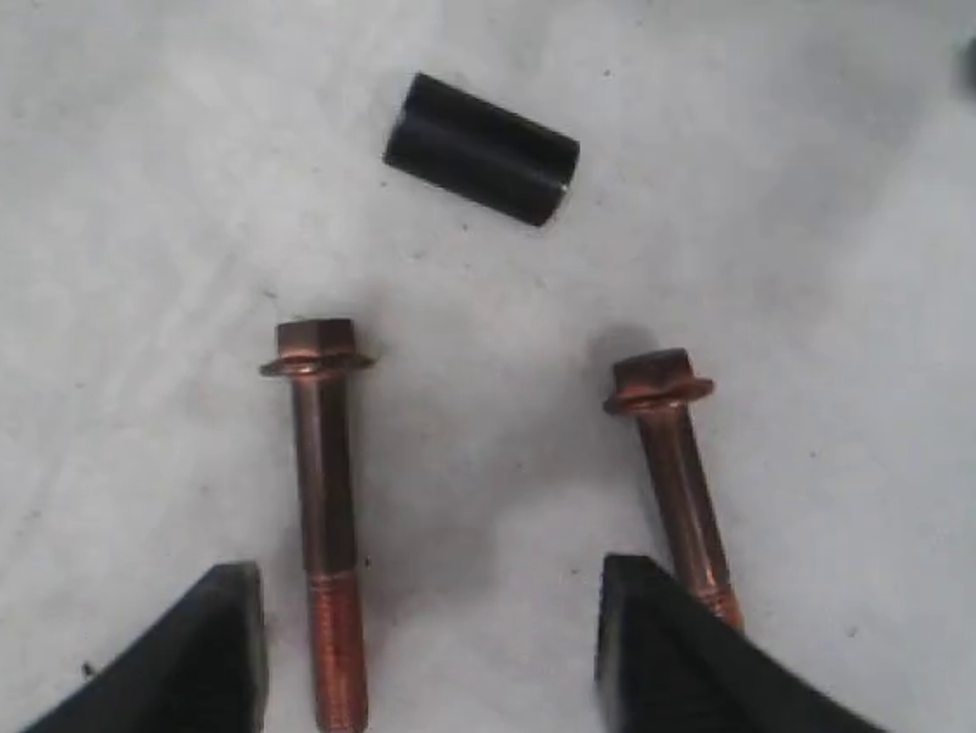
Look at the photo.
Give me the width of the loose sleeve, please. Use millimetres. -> 17
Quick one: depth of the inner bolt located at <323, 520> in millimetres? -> 143
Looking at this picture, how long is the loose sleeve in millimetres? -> 33
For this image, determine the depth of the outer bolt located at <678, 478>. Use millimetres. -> 155
